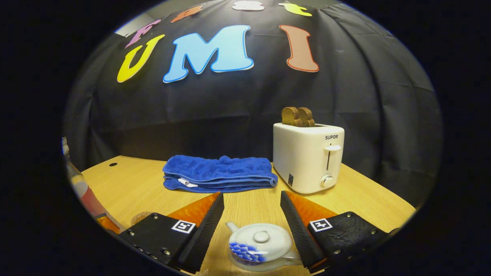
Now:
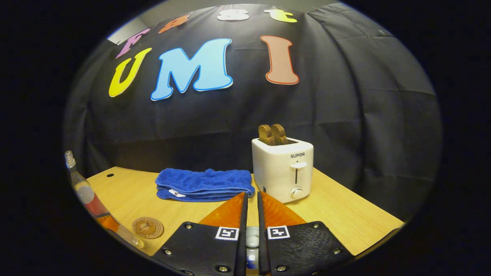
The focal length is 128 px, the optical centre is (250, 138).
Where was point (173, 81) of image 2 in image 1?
[189, 63]
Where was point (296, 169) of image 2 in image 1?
[328, 153]
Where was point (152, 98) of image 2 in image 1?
[164, 80]
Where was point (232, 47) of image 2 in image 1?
[251, 33]
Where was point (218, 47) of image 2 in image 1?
[237, 32]
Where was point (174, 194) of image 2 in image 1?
[185, 184]
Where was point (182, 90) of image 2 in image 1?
[198, 71]
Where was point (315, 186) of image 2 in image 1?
[340, 177]
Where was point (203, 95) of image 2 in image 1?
[221, 76]
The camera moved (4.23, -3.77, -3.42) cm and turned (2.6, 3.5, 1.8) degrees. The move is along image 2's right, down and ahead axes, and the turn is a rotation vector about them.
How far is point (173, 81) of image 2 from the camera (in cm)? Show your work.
In image 1: (189, 63)
Lens distortion: too large to triangulate
Estimated depth ≈ 39.2 cm
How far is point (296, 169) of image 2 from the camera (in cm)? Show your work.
In image 1: (328, 153)
Lens distortion: too large to triangulate
Estimated depth ≈ 26.0 cm
